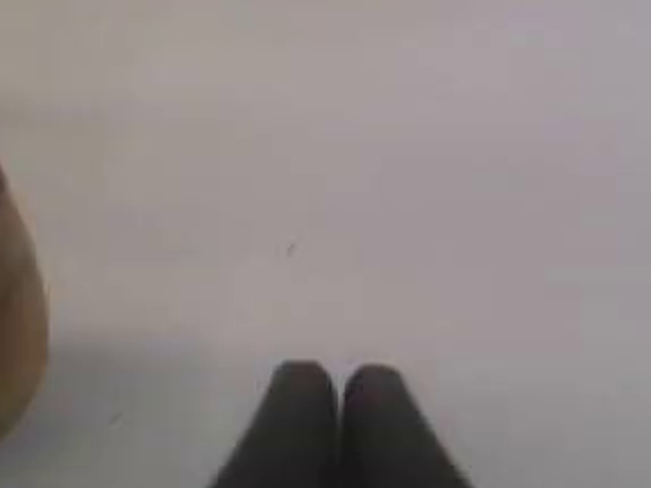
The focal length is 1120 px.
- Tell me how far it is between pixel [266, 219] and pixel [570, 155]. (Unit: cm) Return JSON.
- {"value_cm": 12.9}
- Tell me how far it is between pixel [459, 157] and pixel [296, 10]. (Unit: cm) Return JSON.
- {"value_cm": 15.0}
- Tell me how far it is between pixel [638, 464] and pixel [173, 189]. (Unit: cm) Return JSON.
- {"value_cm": 20.1}
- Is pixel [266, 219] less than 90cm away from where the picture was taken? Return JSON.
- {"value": true}
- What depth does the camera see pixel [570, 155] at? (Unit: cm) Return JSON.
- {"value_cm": 45.3}
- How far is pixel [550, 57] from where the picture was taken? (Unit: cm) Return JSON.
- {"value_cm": 51.6}
